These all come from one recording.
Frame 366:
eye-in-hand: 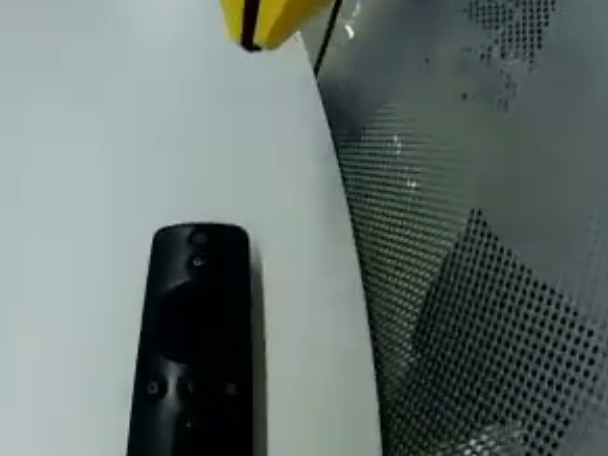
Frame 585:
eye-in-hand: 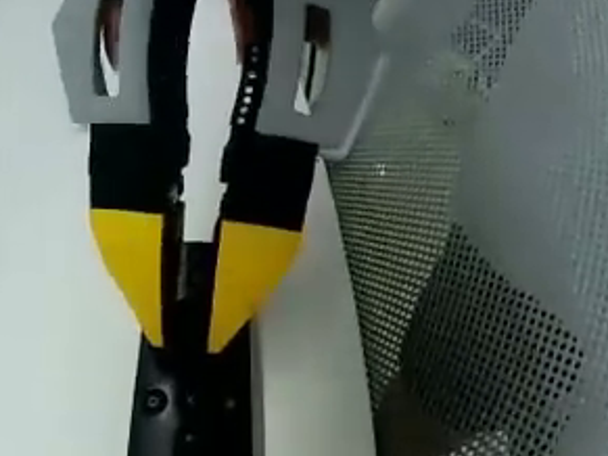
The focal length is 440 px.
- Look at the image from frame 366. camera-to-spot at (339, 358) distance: 16 centimetres
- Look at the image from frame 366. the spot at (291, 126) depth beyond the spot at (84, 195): 6 centimetres
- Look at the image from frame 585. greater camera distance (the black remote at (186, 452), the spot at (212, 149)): the spot at (212, 149)
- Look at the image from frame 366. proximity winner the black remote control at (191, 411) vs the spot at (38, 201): the black remote control at (191, 411)
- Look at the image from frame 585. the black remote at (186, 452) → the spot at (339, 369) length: 7 centimetres
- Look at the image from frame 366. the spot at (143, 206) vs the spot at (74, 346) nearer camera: the spot at (74, 346)
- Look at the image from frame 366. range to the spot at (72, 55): 27 centimetres
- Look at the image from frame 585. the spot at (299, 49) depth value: 10 centimetres
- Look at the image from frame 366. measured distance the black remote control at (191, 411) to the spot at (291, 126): 17 centimetres
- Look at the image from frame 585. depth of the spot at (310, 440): 14 centimetres
